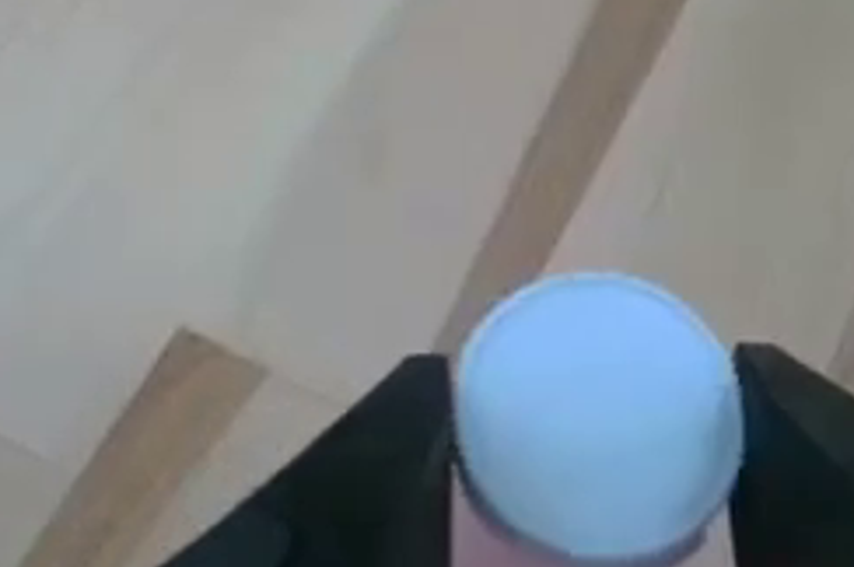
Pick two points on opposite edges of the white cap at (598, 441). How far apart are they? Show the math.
Real size ≈ 2.5 cm
Edges: (598, 274), (598, 561)
Apparent size = 561 - 274 = 287 px
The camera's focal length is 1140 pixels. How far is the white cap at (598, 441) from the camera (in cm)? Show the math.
Distance = focal length × real size / apparent size = 1140 × 2.5 / 287 = 9.9 cm
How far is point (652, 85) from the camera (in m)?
0.18
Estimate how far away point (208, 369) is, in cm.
16.5
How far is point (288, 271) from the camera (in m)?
0.17
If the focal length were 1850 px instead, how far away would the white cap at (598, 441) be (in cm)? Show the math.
Distance = focal length × real size / apparent size = 1850 × 2.5 / 287 = 16.1 cm
